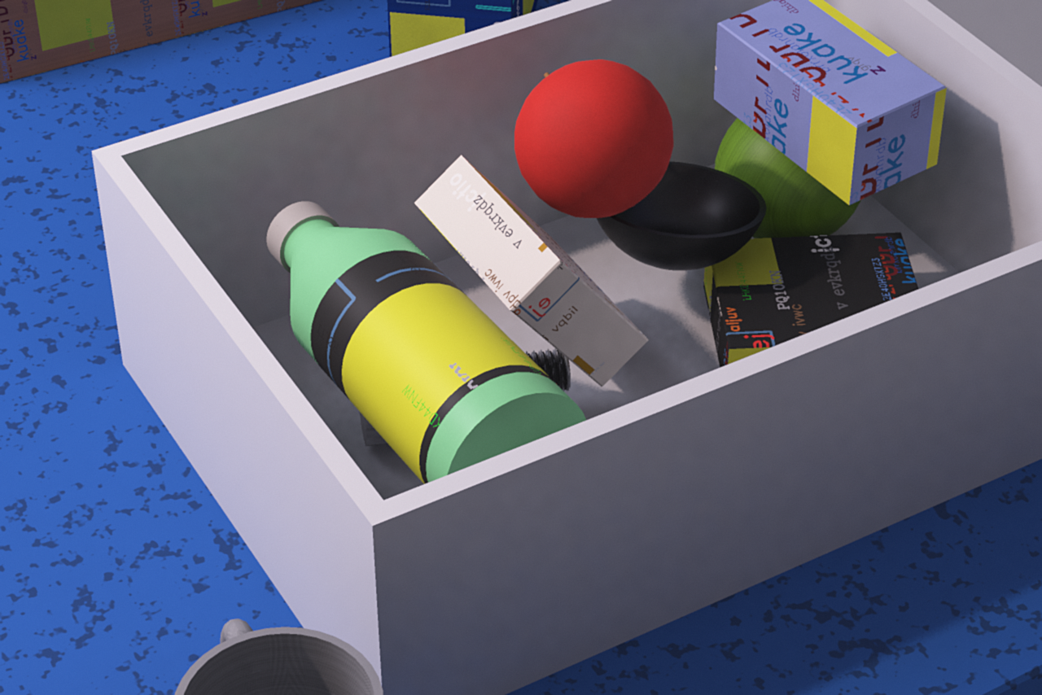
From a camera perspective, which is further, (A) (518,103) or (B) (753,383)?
(A) (518,103)

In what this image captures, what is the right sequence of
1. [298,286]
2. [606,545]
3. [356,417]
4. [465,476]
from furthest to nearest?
[356,417] → [298,286] → [606,545] → [465,476]

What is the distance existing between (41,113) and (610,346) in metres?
0.385

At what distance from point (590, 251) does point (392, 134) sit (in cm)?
12.4

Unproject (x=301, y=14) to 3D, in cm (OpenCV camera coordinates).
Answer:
(-12.1, -18.5, 129.9)

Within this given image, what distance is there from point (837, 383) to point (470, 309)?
0.482 ft

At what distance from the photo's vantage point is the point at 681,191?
1.103m

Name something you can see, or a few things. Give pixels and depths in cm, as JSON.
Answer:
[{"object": "bowl", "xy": [689, 213], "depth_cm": 110.1}]

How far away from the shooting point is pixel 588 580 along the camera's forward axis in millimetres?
909

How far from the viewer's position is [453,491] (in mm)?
839

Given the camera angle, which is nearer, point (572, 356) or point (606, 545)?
point (606, 545)

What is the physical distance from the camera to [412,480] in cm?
101.2

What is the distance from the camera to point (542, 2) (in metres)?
1.308

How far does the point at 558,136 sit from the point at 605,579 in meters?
0.202

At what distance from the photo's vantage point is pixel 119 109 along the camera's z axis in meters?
1.230

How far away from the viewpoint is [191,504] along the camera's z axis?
100.5 centimetres

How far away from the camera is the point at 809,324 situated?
3.432ft

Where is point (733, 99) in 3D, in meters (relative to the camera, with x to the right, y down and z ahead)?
(0.099, -0.115, 1.088)
